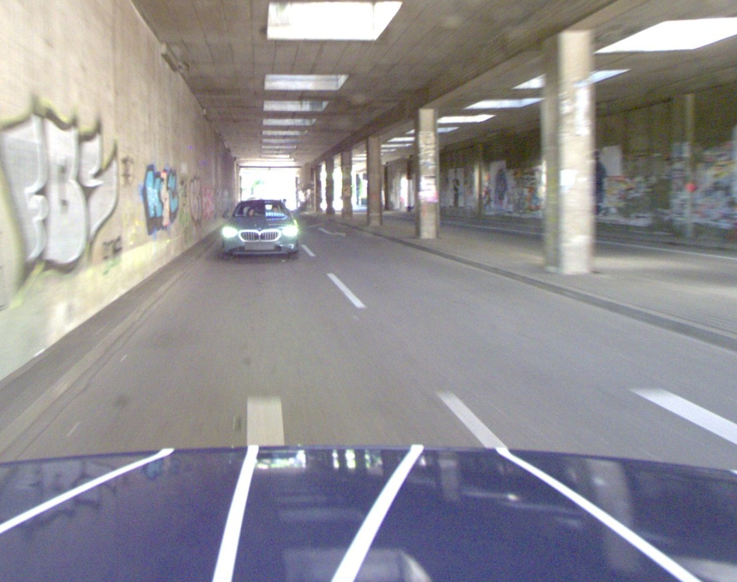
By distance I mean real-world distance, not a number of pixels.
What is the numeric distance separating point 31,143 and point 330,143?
1031 inches

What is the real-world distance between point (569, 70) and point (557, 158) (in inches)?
56.2

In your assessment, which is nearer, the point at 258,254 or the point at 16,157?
the point at 16,157

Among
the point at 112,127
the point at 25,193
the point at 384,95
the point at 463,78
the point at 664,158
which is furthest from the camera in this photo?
the point at 664,158

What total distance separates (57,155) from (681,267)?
1292 cm

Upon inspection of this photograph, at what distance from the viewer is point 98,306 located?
5.83 meters

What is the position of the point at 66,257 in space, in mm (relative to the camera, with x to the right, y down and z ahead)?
(-3272, -299, 4690)

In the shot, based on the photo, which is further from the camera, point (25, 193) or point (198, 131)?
point (198, 131)

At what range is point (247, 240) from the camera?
35.5 feet

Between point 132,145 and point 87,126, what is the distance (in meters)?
2.17

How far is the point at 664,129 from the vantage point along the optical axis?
1814cm

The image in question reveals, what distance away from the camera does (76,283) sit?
5.04 meters

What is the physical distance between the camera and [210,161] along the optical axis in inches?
757

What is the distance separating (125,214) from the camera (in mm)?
6914

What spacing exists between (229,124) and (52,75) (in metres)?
17.1

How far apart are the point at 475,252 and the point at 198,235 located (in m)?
8.62

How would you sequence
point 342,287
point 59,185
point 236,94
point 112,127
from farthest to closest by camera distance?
point 236,94 > point 342,287 > point 112,127 > point 59,185

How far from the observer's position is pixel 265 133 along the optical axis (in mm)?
24882

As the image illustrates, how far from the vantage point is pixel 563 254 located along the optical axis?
9.00 metres

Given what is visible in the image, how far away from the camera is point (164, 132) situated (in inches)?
382

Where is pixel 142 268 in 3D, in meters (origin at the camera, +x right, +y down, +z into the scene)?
(-4.04, -0.33, 8.03)

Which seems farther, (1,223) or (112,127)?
(112,127)

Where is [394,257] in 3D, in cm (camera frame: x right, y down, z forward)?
(53, -91, 1346)
